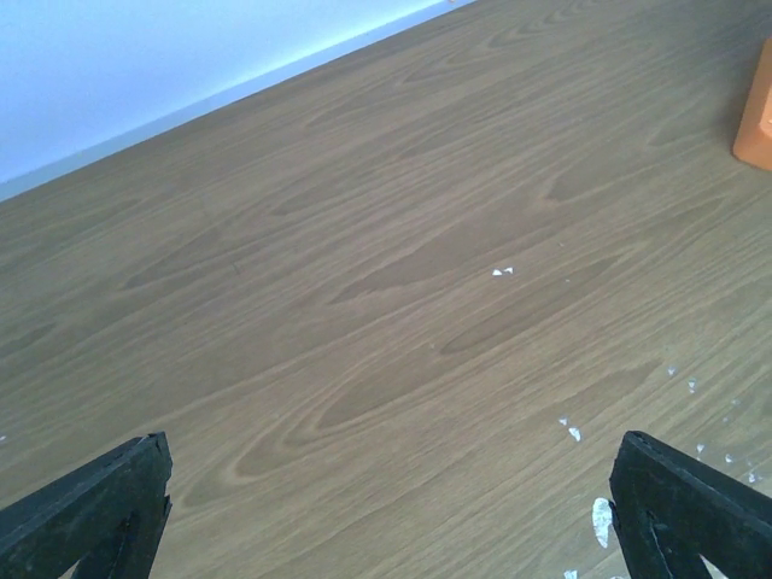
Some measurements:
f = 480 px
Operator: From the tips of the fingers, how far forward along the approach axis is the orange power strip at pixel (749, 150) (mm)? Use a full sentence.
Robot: The orange power strip at pixel (749, 150) lies ahead of the gripper tips, along the gripper axis, by 326 millimetres.
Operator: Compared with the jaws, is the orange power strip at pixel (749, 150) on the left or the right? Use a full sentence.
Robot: Aligning the TCP with the orange power strip at pixel (749, 150) requires a shift to the right.
